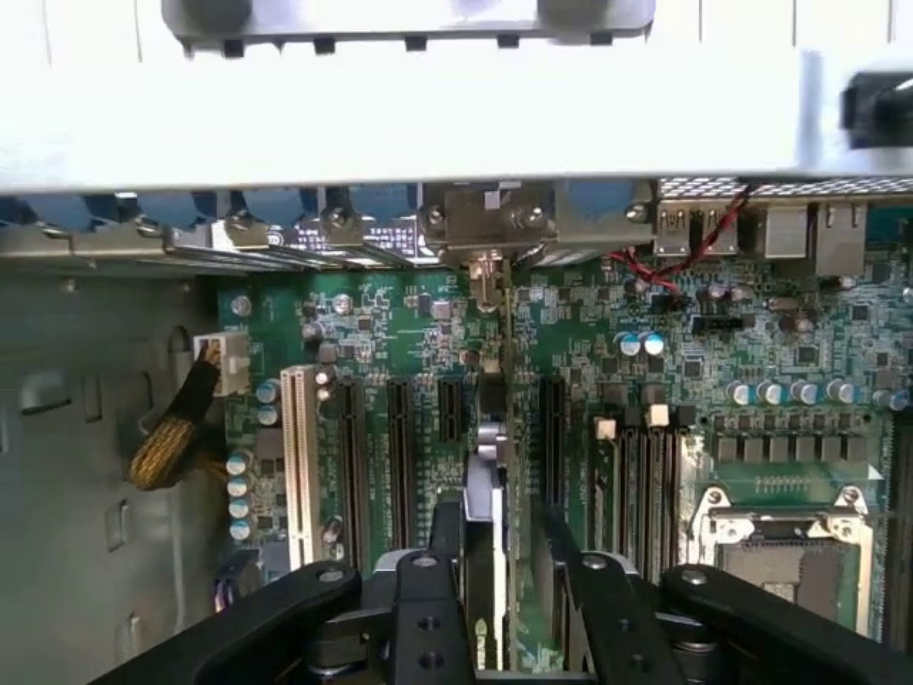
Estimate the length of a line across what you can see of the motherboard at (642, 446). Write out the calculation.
Actual span ≈ 27.3 cm
Endpoints: (227, 486), (894, 422)
Span in the image = √((894 - 227)² + (486 - 422)²) = 670 px
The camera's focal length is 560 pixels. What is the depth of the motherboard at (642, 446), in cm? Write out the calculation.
Distance from the camera = focal length · actual span / span in the image = 560 · 27.3 / 670 = 22.8 cm
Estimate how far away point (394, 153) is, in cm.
7.4
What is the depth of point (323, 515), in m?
0.23
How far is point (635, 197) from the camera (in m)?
0.11
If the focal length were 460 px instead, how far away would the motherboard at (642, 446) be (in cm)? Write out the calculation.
Distance from the camera = focal length · actual span / span in the image = 460 · 27.3 / 670 = 18.7 cm
